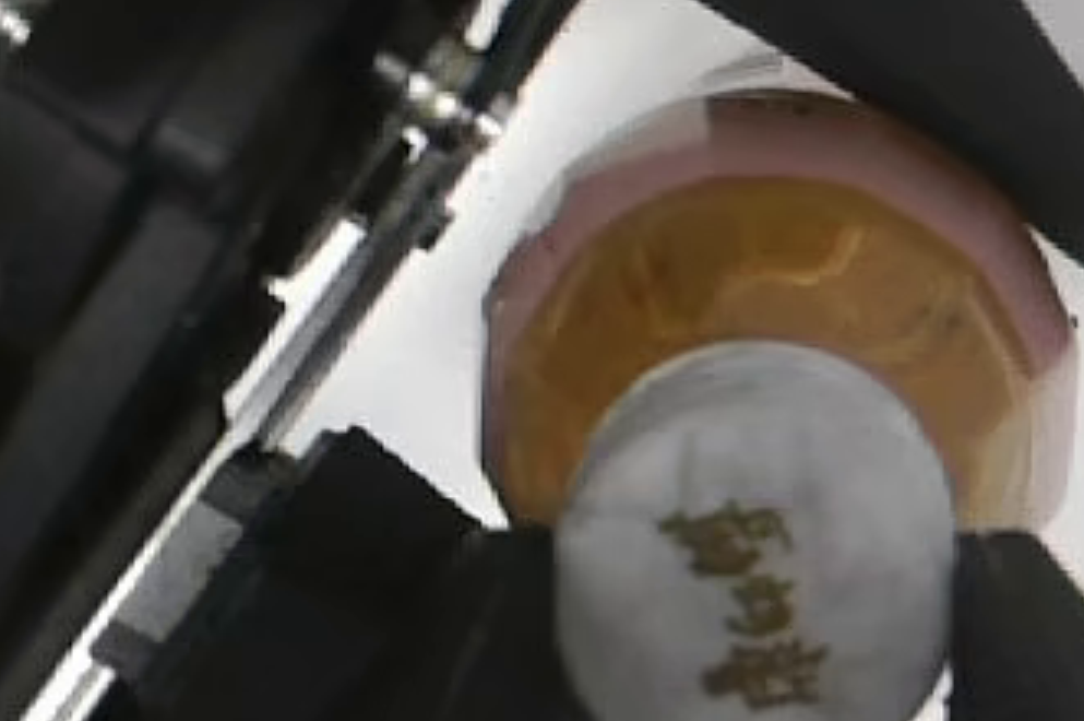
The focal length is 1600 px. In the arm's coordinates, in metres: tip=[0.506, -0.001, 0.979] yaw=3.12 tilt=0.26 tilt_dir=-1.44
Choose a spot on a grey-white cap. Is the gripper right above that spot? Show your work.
Grey-white cap: at (754, 535)
Going straight down, the gripper lands at: (758, 658)
Error right in the picture: about 0.000 m
Error up in the picture: about 0.012 m
Picture right, in the arm's axes = (cos(yaw), sin(yaw)) = (cos(3.12), sin(3.12)) = (-1.000, 0.022)
Picture up, in the arm's axes = (-sin(yaw), cos(yaw)) = (-0.022, -1.000)
Move = error right * picture right + error up * picture up = 0.000 * (-1.000, 0.022) + 0.012 * (-0.022, -1.000) = (0.000, -0.012) m
New position = tip + move = (0.506, -0.001) + (0.000, -0.012) = (0.506, -0.013) m
Length of the move = sqrt(0.000^2 + (-0.012)^2) = 0.012 m
Lined up (within 0.02 m)? 0.012 < 0.02, so yes
